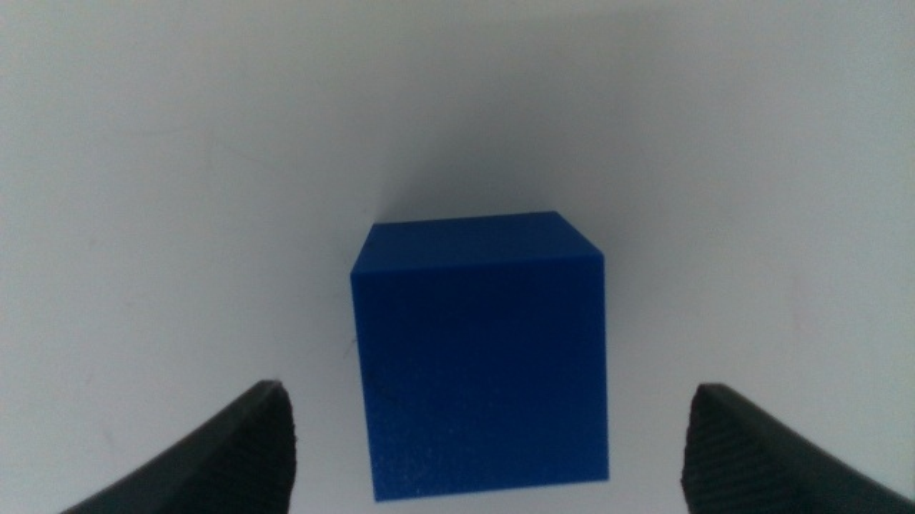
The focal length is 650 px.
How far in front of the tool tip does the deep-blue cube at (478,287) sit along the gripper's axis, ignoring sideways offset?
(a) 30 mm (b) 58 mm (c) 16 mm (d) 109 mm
(c) 16 mm
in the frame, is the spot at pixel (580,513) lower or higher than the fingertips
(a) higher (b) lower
(b) lower
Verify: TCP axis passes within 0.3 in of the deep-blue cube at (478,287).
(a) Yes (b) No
(b) No
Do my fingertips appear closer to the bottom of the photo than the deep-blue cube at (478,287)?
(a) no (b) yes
(b) yes
